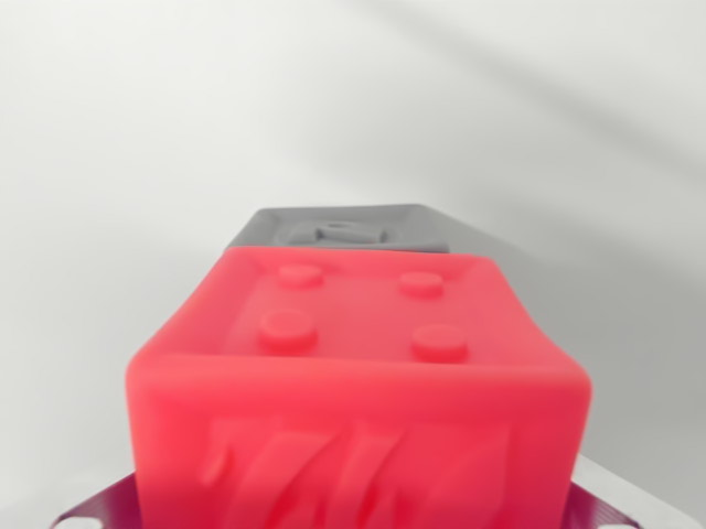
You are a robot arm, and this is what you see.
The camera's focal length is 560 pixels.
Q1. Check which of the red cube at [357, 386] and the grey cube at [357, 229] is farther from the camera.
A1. The grey cube.

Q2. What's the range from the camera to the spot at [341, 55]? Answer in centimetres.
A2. 16.5cm.

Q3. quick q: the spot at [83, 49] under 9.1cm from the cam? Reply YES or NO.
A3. NO.

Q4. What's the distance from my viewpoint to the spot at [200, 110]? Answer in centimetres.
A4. 17.0cm.

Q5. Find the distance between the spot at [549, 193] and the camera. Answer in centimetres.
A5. 17.8cm.

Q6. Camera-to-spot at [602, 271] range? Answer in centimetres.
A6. 18.6cm.

